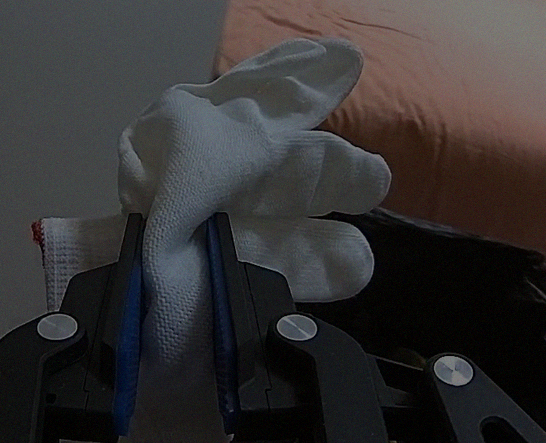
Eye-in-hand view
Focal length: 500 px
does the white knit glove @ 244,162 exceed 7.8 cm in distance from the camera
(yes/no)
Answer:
Yes
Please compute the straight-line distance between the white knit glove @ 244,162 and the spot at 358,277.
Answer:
5.4 cm
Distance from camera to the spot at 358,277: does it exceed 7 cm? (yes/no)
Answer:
Yes
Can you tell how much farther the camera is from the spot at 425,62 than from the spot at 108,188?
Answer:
76.9 cm
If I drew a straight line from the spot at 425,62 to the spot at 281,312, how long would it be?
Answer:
108.5 cm
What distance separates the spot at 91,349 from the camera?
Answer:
8.1 cm
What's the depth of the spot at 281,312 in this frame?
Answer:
9.4 cm
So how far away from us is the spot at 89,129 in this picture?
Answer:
31.4 cm
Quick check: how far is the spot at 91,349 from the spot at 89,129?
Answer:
26.4 cm
